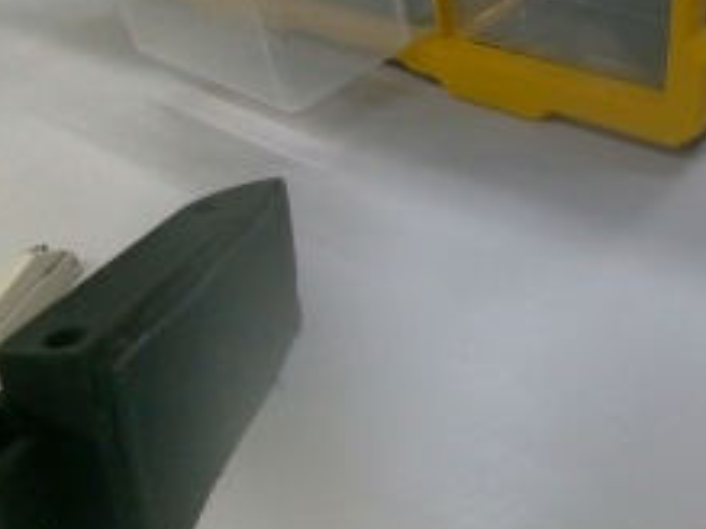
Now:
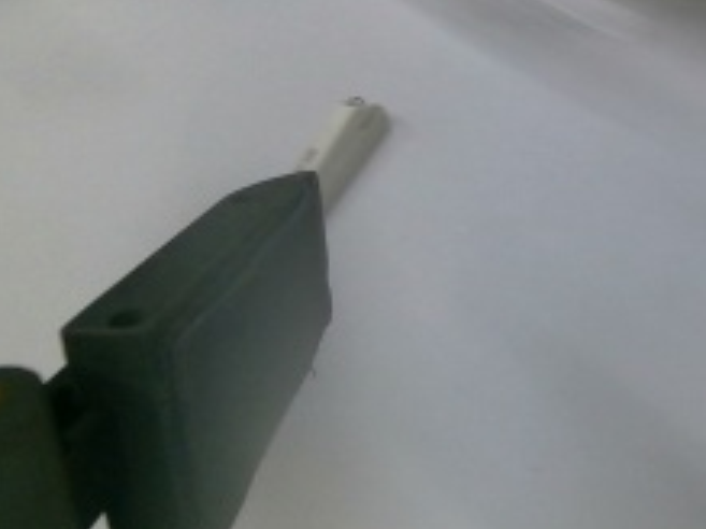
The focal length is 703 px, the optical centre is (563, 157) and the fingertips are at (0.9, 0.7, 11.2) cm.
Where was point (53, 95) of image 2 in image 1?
out of view
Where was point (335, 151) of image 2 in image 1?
[6, 299]
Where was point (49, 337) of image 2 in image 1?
out of view
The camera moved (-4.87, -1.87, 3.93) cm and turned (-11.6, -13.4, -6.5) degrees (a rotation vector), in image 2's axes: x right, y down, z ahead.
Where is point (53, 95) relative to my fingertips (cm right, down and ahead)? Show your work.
Match in image 1: out of view, so can't triangulate
Depth by eye: about 25.9 cm
Right of the camera: about -19.0 cm
Down from the camera: about -2.3 cm
Offset = (right, down, depth) - fingertips = (-19.0, -2.3, 25.9) - (0.9, 0.7, 11.2) = (-19.9, -3.0, 14.7) cm
Between the fingers? no
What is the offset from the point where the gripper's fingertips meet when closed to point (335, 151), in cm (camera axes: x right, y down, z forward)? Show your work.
Match in image 1: (6, 299)
Lens distortion: small
Without the rotation = (6, 299) rotated by (11.6, 13.4, 6.5) degrees = (237, 99)
Disparity in x = 237 - 335 = -98 px
Pixels from centre = 237 - 563 = -326 px
Depth = (focal length * move right - pixels from centre * move ahead) / disparity = (703 * (-4.87) - (-326) * 3.93) / (-98) = (-3423.61 - (-1281.18)) / (-98) = -2142.43 / (-98) = 21.9 cm
Right of the camera = (x - centre x) * depth / focal length = (335 - 563) * 21.9 / 703 = -7.1 cm
Down from the camera = (y - centre y) * depth / focal length = (151 - 157) * 21.9 / 703 = -0.2 cm
Offset = (right, down, depth) - fingertips = (-7.1, -0.2, 21.9) - (0.9, 0.7, 11.2) = (-8.0, -0.9, 10.7) cm
Between the fingers? no
